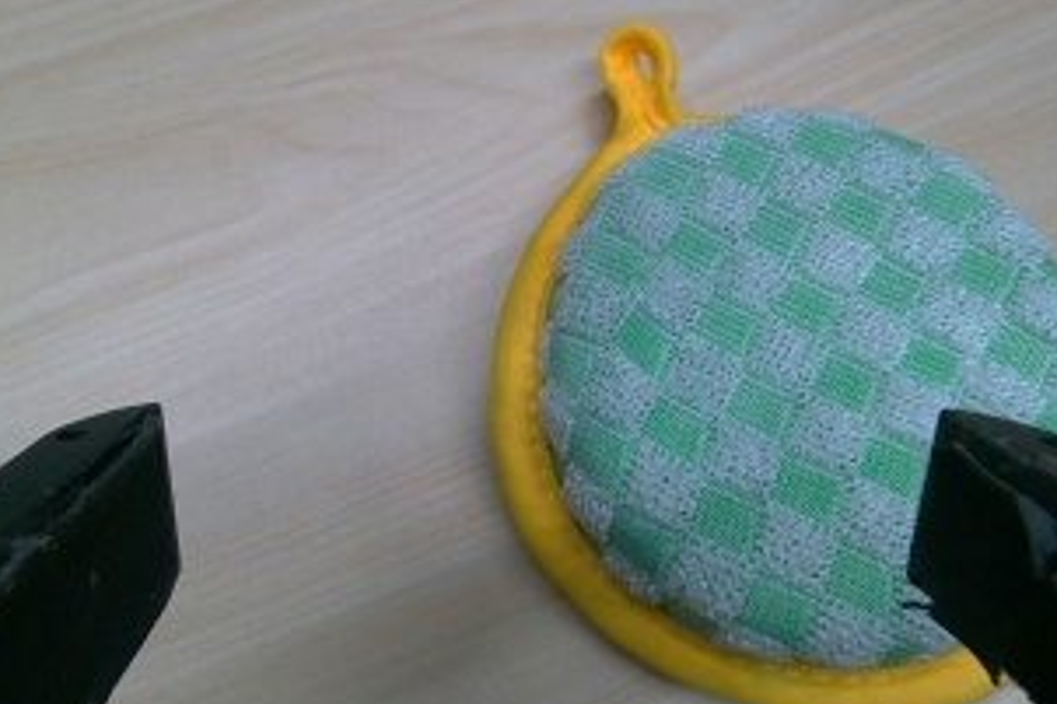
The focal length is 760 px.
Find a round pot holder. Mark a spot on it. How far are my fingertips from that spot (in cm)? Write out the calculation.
Where the fingertips would meet: pixel (537, 443), depth ≈ 11.4 cm
Round pot holder: pixel (789, 288), depth ≈ 14.0 cm
Forward = object depth - fingertip depth = 14.0 - 11.4 = 2.6 cm
Right of the fingertips ≈ 4.9 cm
Down from the fingertips ≈ -2.7 cm
Straight-line distance = sqrt(forward^2 + right^2 + down^2) = sqrt(2.6^2 + 4.9^2 + (-2.7)^2) = 6.2 cm
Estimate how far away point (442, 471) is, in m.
0.16
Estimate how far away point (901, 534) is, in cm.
12.7
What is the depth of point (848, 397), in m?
0.13
